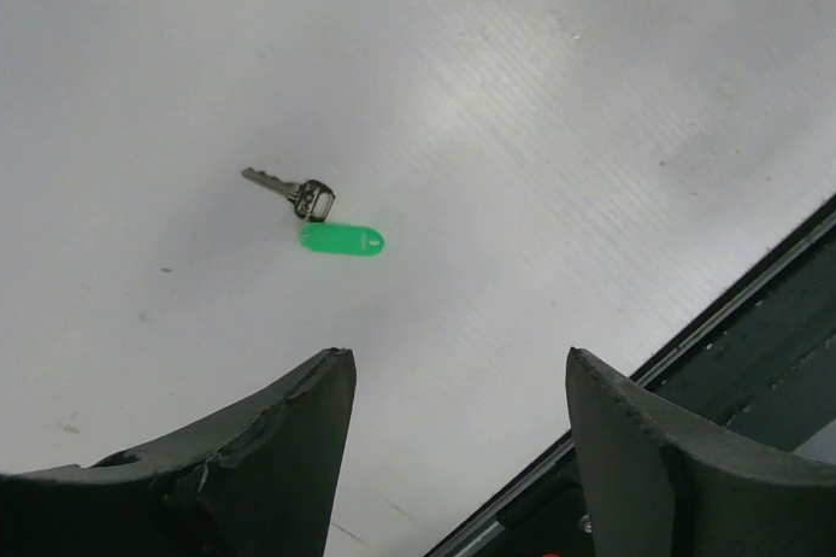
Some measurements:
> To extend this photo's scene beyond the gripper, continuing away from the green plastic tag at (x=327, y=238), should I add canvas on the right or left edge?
right
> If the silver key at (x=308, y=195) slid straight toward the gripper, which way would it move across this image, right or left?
right
